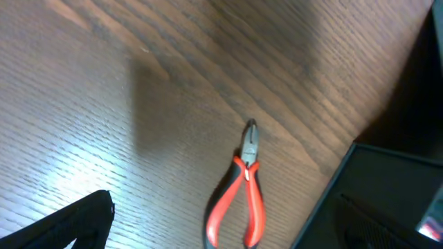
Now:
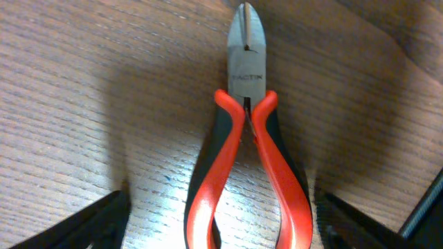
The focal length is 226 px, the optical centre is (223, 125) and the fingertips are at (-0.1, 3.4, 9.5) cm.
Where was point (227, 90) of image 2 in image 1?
[240, 157]
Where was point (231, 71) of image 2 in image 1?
[243, 150]
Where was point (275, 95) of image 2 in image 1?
[259, 163]
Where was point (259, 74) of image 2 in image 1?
[254, 152]
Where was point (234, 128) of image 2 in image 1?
[241, 174]
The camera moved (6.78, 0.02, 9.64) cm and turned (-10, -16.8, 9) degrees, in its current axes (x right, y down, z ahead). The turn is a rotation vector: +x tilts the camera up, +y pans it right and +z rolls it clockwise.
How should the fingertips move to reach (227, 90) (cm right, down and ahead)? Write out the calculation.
Match in image 1: (240, 157)
Lens distortion: small
Corrected for the turn = (240, 157) rotated by (10, 16.8, -9) degrees = (312, 109)
Parallax in x = 312 − 227 = 85 px
Pixels from centre = 312 − 223 = 89 px
Depth = (focal length × move right − pixels from centre × move ahead) ÷ parallax = (226 × 6.78 − 89 × 9.64) ÷ 85 = (1532.28 − 857.96) ÷ 85 = 674.32 ÷ 85 = 7.9 cm
Right of the camera = (x − centre x) × depth ÷ focal length = (227 − 223) × 7.9 ÷ 226 = 0.1 cm
Down from the camera = (y − centre y) × depth ÷ focal length = (90 − 125) × 7.9 ÷ 226 = -1.2 cm
From the fingertips = (right, down, depth) − fingertips = (0.1, -1.2, 7.9) − (-0.1, 3.4, 9.5) = (0.2, -4.6, -1.6) cm
Between the fingers? no
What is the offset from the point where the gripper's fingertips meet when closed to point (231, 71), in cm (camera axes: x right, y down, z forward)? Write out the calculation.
Match in image 1: (243, 150)
Lens distortion: small
Corrected for the turn = (243, 150) rotated by (10, 16.8, -9) degrees = (314, 101)
Parallax in x = 314 − 231 = 83 px
Pixels from centre = 314 − 223 = 91 px
Depth = (focal length × move right − pixels from centre × move ahead) ÷ parallax = (226 × 6.78 − 91 × 9.64) ÷ 83 = (1532.28 − 877.24) ÷ 83 = 655.04 ÷ 83 = 7.9 cm
Right of the camera = (x − centre x) × depth ÷ focal length = (231 − 223) × 7.9 ÷ 226 = 0.3 cm
Down from the camera = (y − centre y) × depth ÷ focal length = (71 − 125) × 7.9 ÷ 226 = -1.9 cm
From the fingertips = (right, down, depth) − fingertips = (0.3, -1.9, 7.9) − (-0.1, 3.4, 9.5) = (0.4, -5.3, -1.6) cm
Between the fingers? no
